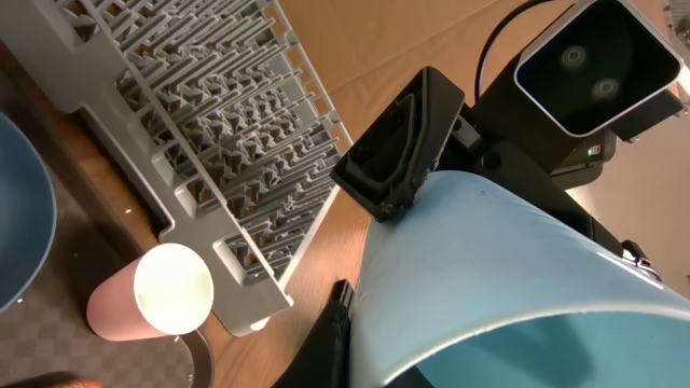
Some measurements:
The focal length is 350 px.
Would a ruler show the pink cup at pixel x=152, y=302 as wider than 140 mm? No
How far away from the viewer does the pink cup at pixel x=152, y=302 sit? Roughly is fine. 271 mm
